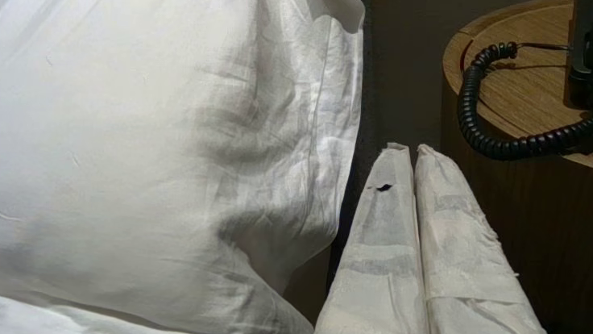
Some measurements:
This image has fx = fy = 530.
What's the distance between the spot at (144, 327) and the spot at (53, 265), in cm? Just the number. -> 6.2
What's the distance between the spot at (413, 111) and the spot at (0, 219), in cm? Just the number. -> 65.7
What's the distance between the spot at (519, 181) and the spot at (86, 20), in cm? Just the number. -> 34.4
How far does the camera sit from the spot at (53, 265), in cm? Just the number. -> 31.2
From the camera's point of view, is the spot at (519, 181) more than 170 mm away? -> yes
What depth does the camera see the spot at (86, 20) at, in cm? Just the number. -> 40.7
